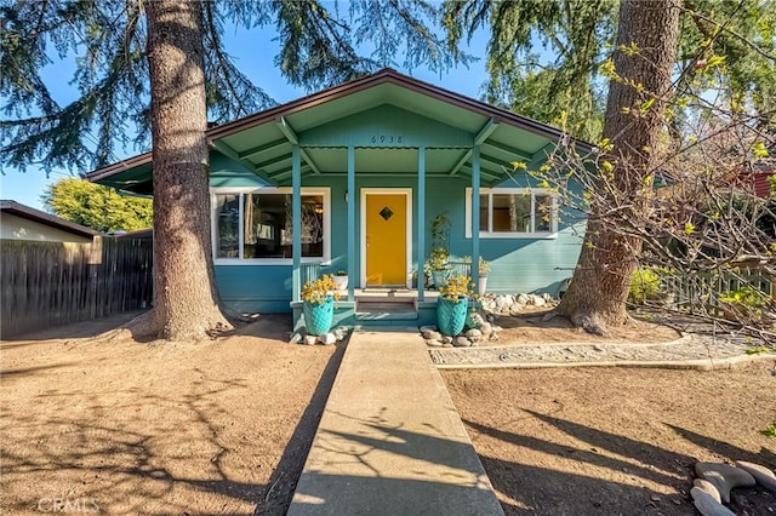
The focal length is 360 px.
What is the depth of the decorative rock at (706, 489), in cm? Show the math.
Edge pixels: (693, 481), (721, 499)
Actual size ~ 21.3 cm
Size in pixels = sqrt((721 - 693)**2 + (499 - 481)**2) = 33 px
Distance = focal length * actual size / size in pixels = 360 * 21.3 / 33 = 232.4 cm
